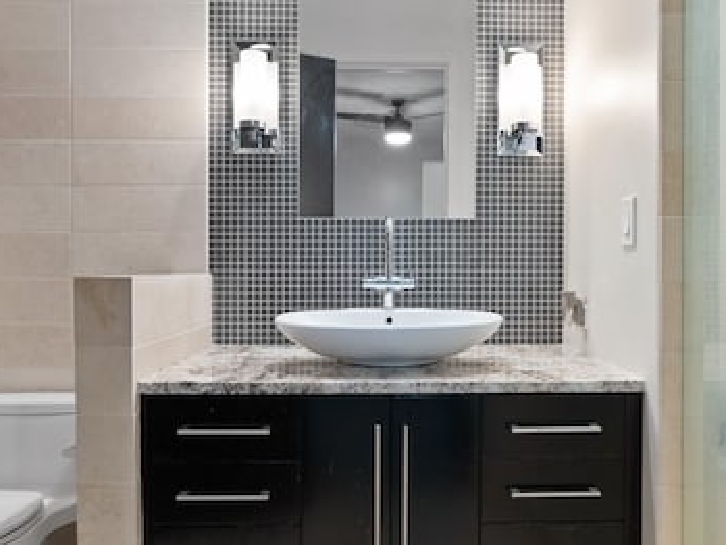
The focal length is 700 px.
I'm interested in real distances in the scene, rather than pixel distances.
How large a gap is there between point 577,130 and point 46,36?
1.70m

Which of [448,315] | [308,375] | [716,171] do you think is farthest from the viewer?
[448,315]

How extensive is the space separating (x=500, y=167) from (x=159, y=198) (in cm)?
111

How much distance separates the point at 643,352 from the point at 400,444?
61 cm

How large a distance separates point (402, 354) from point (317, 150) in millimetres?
860

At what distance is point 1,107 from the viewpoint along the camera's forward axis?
7.46 feet

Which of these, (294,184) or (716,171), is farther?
(294,184)

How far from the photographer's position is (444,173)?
2252mm

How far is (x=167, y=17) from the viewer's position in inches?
88.7

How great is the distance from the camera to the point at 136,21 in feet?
7.41

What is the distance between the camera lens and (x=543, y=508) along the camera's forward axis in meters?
1.60

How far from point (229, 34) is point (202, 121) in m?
0.30

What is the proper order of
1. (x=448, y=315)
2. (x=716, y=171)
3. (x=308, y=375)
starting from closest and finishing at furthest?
1. (x=716, y=171)
2. (x=308, y=375)
3. (x=448, y=315)

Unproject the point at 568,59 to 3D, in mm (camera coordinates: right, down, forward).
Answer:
(656, -676, 2192)

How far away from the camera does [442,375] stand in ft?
5.57

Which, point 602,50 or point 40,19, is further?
point 40,19

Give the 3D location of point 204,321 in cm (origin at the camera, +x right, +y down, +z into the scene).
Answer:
(-49, 15, 217)

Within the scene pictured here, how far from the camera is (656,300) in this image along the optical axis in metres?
1.54

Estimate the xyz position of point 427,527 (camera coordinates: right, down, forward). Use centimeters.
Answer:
(15, 59, 161)

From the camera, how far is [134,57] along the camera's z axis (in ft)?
7.41

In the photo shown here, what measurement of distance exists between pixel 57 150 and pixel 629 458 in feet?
6.32

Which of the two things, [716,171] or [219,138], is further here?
[219,138]

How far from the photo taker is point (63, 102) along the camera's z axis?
2.27 metres
